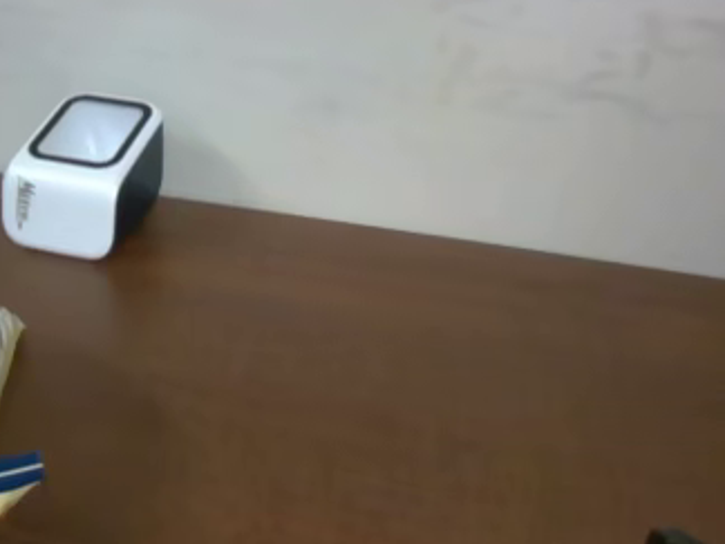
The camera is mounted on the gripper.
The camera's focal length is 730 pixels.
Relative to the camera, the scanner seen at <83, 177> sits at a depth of 49.9 centimetres.
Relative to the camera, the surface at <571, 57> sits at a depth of 57.0 centimetres.
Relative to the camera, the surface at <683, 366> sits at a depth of 50.3 centimetres.
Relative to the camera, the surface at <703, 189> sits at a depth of 60.6 centimetres.
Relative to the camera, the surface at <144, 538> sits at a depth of 30.4 centimetres.
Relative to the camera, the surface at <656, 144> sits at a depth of 59.3 centimetres.
